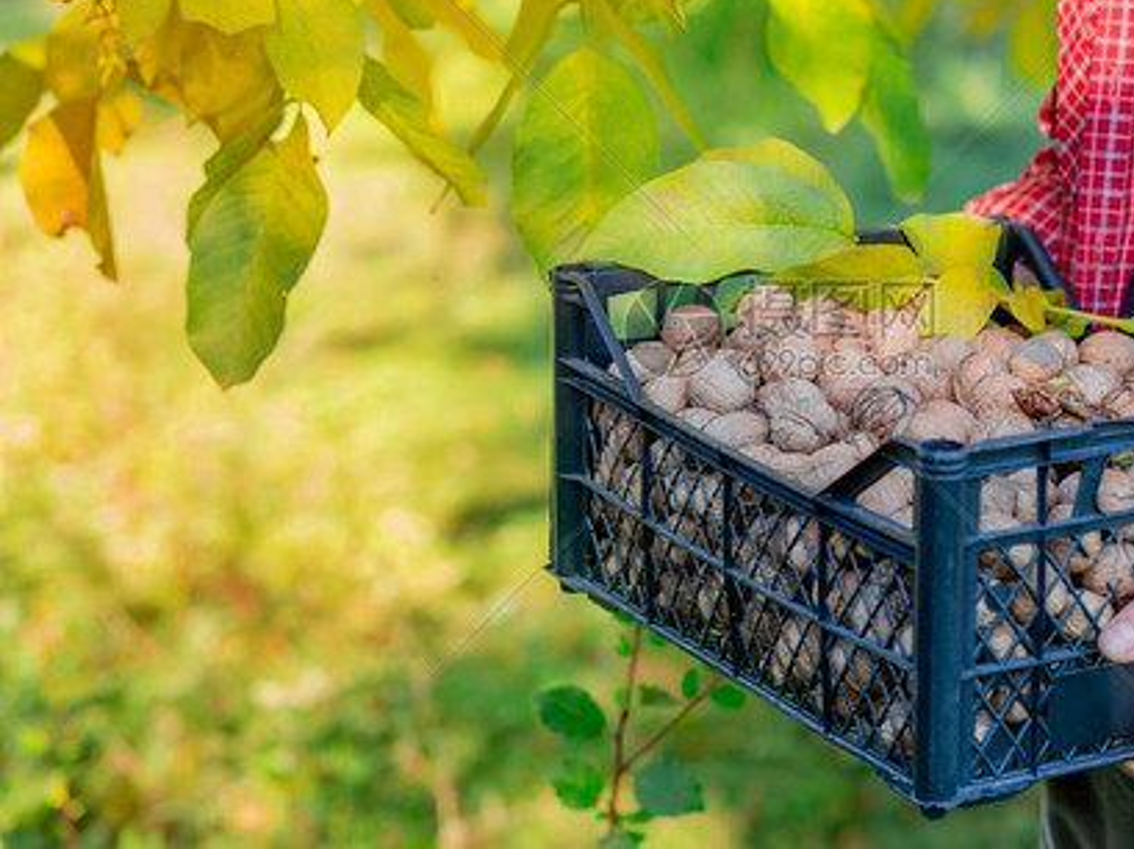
how wide would u say the green leaf near [253, 256] is
6 cm.
Length of the green leaf near [253, 256]?
14 cm.
How much distance separates the camera from the green leaf near [253, 256]?
151 cm.
what depth is the yellow leaf near [311, 26] at
142 cm.
what is distance of the black plastic crate near [944, 584] to the camera
125 cm.
